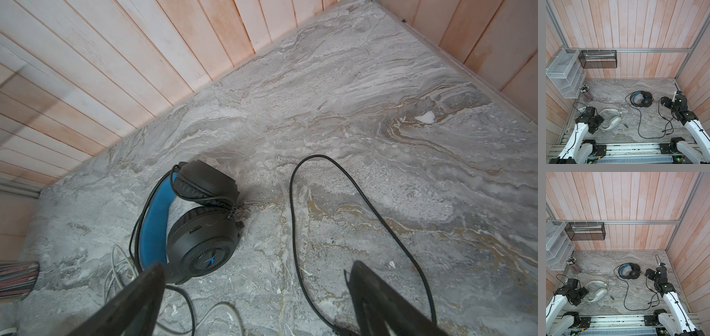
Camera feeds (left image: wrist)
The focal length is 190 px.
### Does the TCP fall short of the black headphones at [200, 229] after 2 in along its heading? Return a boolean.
True

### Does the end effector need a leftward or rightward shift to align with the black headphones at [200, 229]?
My answer: left.

